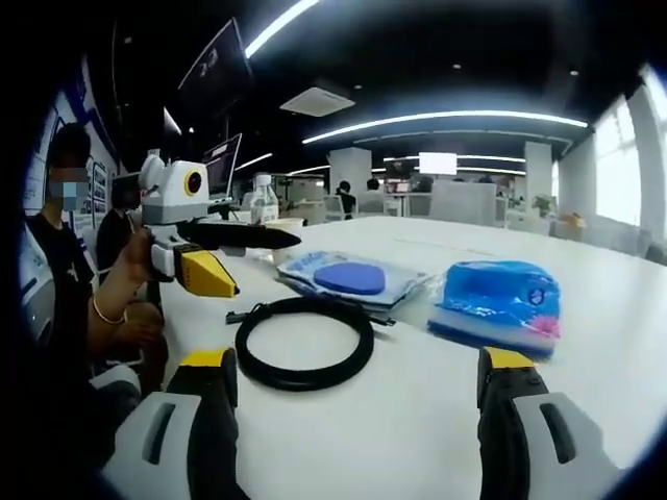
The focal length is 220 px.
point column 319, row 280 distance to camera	30.3 centimeters.
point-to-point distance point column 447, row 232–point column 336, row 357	74.0 centimeters.
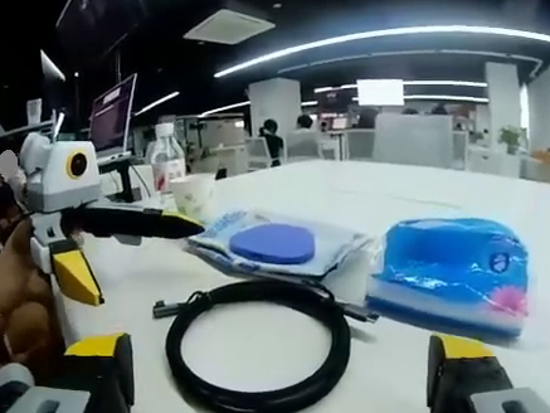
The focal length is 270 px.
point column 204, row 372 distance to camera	13.0 centimeters.
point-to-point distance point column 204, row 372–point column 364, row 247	21.3 centimeters.
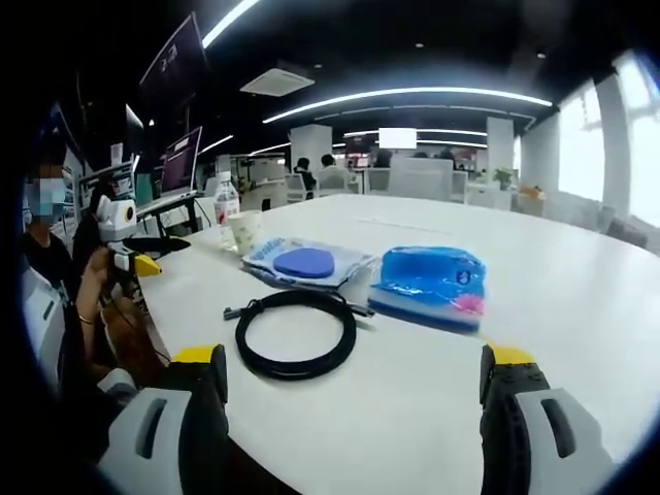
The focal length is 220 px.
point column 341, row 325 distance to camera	17.5 centimeters.
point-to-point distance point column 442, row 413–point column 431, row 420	0.8 centimeters.
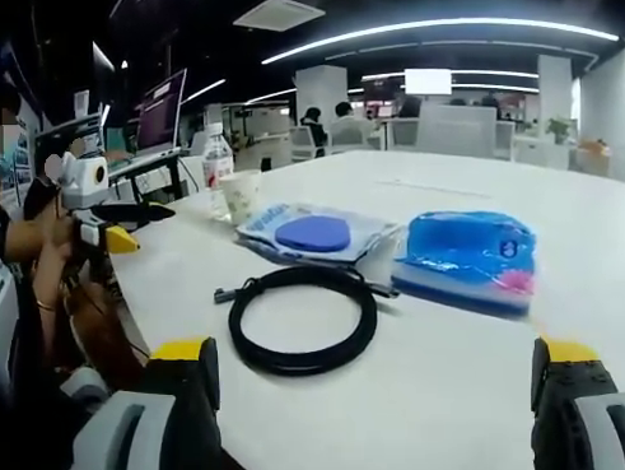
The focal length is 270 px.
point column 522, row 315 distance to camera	17.3 centimeters.
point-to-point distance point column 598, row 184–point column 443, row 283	87.9 centimeters.
